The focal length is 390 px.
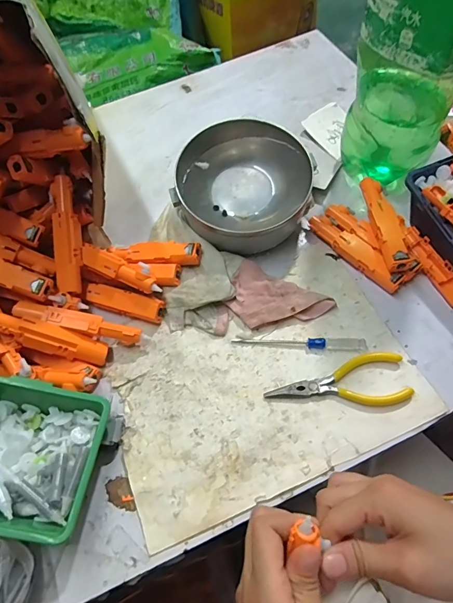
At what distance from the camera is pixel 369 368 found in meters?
0.372

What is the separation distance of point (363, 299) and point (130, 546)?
310 millimetres

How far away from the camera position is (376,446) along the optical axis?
33.9 centimetres

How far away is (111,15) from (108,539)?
94.2 cm

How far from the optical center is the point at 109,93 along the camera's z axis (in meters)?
0.628

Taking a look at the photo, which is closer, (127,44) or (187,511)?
(187,511)

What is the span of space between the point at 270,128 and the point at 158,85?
0.271 meters

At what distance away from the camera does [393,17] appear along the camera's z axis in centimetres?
32.8

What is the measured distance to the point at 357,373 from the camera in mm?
372

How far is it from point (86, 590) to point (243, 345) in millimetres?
235

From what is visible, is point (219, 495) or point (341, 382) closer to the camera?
point (219, 495)

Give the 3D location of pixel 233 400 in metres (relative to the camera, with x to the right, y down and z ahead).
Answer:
(0.007, 0.092, 0.366)

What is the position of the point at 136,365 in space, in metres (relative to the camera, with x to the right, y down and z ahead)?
(-0.089, 0.063, 0.391)

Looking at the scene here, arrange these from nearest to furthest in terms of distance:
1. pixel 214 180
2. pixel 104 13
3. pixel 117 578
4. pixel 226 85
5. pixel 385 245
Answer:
pixel 117 578, pixel 385 245, pixel 214 180, pixel 226 85, pixel 104 13

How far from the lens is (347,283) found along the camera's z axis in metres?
0.420

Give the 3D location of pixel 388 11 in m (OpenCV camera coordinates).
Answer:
(0.135, -0.242, 0.329)

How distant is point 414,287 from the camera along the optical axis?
0.411 metres

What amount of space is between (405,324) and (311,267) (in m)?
0.112

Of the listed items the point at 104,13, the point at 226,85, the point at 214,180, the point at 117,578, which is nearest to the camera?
the point at 117,578

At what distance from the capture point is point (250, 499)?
0.322 meters

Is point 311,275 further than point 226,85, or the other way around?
point 226,85

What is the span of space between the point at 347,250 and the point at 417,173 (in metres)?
0.102

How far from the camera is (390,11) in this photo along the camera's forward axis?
32.7 centimetres
